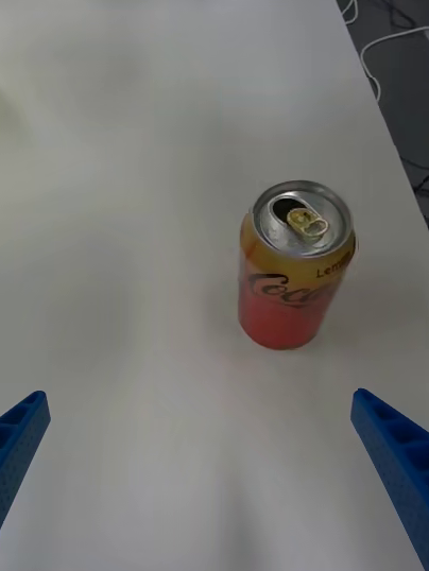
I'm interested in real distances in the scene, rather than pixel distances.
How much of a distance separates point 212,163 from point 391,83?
1618 mm

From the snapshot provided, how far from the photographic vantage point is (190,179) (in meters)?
0.412

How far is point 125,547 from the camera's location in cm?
25.7

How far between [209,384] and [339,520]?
4.68 inches

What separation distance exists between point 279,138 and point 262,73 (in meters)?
0.114

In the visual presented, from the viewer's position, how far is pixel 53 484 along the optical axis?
276 mm

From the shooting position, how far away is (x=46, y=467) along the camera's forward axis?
0.924 ft

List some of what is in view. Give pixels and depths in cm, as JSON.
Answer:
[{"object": "can", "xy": [295, 266], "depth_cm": 22.3}]

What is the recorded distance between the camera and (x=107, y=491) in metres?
0.273

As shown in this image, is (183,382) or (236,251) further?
(236,251)

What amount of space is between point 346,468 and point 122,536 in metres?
0.150

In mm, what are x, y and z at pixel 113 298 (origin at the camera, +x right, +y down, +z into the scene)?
(-85, 11, 347)

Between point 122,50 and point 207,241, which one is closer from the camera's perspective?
point 207,241

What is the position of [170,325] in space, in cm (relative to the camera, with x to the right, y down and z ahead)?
(-3.5, 3.2, 33.2)

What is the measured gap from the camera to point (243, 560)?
0.251 meters

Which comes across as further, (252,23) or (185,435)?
(252,23)

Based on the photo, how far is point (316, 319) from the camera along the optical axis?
28.2cm

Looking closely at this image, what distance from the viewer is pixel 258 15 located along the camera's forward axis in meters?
0.558
